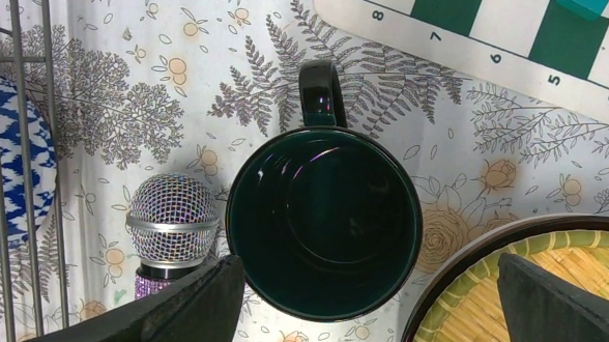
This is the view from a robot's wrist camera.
Query: What's the left-right separation from the fingertips to the upright dark teal mug (m)?
Result: 0.029m left to line up with the upright dark teal mug.
Query: distance from camera to the upright dark teal mug (m)?
Result: It's 0.280m away.
